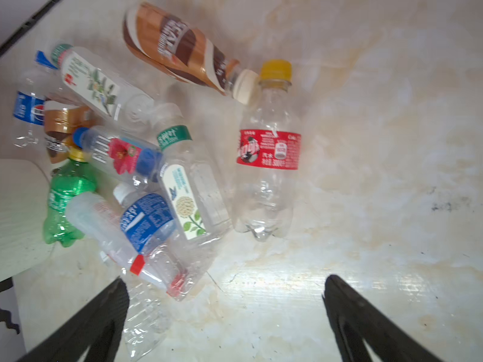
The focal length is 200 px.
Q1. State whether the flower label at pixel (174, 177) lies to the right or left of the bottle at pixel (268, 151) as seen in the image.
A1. left

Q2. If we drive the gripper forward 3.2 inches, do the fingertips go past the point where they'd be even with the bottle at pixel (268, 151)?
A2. nope

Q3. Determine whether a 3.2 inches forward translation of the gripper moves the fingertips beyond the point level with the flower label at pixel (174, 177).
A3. nope

